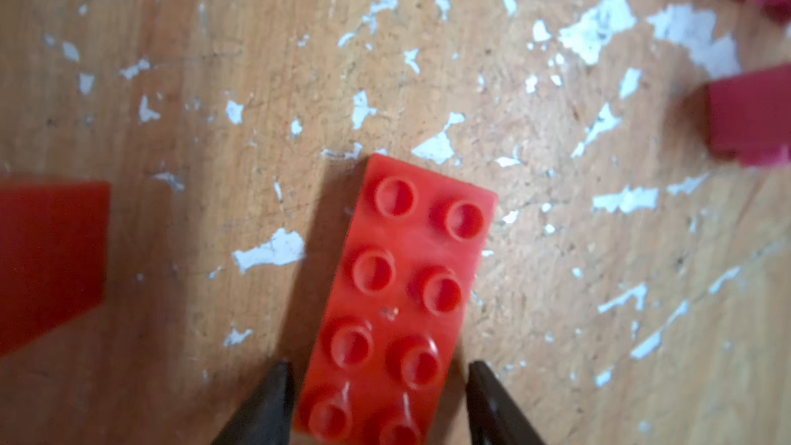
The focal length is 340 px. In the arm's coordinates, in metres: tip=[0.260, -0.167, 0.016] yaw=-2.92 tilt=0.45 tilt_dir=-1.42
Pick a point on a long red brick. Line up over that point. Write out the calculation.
Long red brick: pixel (397, 307)
Where the gripper would land: (377, 378)
Gap right in the image ≈ 0.004 m
Gap up in the image ≈ 0.023 m
Image right, in the arm's axes = (cos(yaw), sin(yaw)) = (cos(-2.92), sin(-2.92)) = (-0.976, -0.220)
Image up, in the arm's axes = (-sin(yaw), cos(yaw)) = (0.220, -0.976)
Move = gap right * image right + gap up * image up = 0.004 * (-0.976, -0.220) + 0.023 * (0.220, -0.976) = (0.001, -0.023) m
Goal = tip + move = (0.260, -0.167) + (0.001, -0.023) = (0.261, -0.190) m
Distance to move = sqrt(0.001^2 + (-0.023)^2) = 0.023 m
Lined up already (within 0.02 m)? 0.023 >= 0.02, so no
